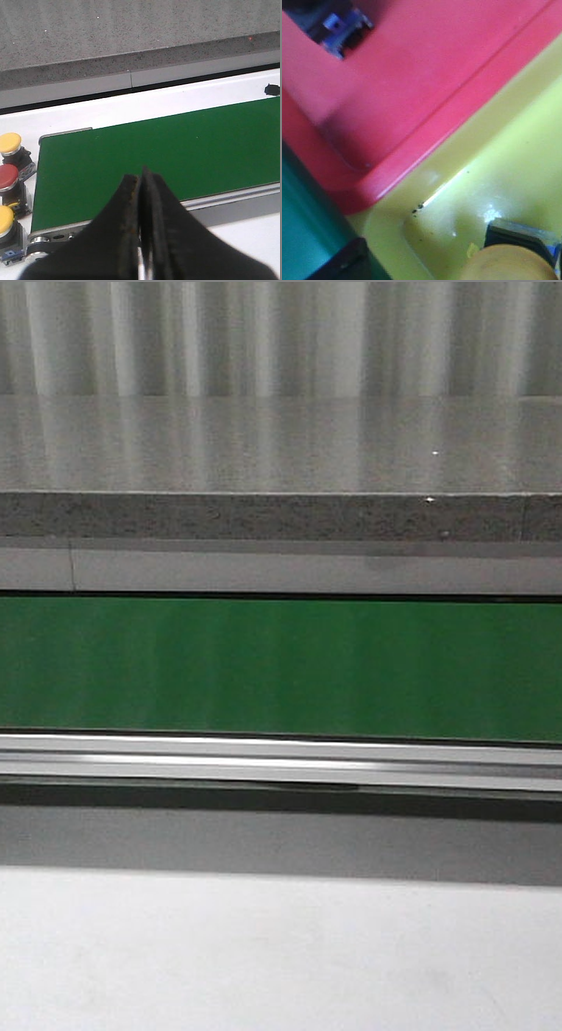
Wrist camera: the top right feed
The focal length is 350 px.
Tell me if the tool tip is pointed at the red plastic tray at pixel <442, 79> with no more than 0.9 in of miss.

no

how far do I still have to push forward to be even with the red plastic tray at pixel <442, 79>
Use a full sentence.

Looking down the gripper's axis, the fingertips are behind the red plastic tray at pixel <442, 79> by 11.4 cm.

